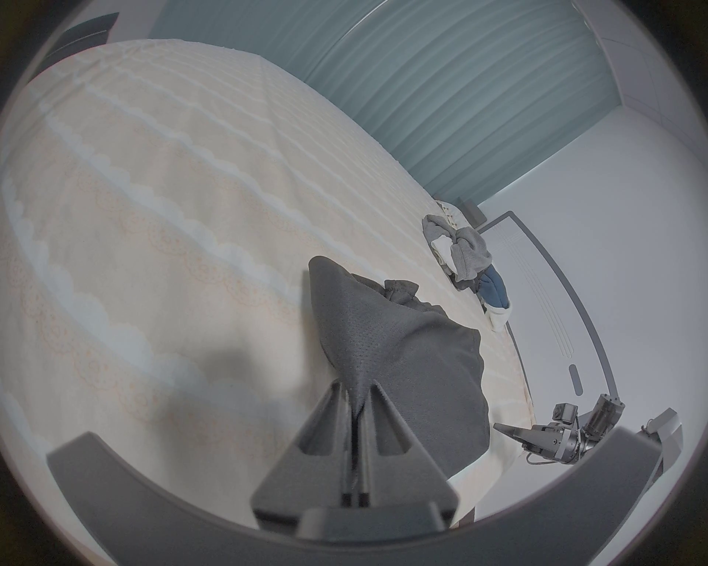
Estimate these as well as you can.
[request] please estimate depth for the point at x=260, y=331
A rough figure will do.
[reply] Roughly 10 cm from the viewpoint.
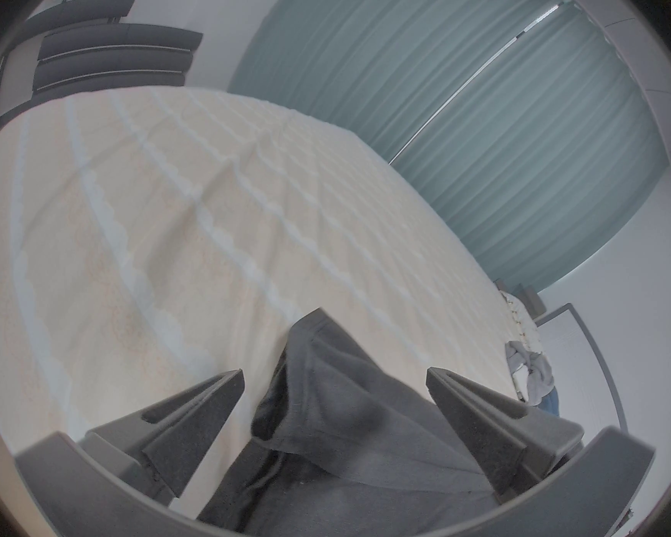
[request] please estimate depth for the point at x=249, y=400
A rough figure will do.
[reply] Roughly 10 cm from the viewpoint.
